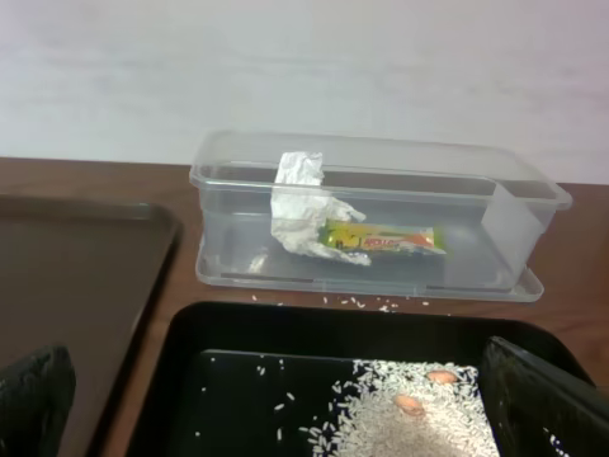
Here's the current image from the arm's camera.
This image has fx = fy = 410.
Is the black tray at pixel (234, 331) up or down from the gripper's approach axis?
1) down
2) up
1
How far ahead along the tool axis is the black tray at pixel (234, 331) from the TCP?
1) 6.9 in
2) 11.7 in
1
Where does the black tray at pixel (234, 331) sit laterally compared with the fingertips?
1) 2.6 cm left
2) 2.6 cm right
1
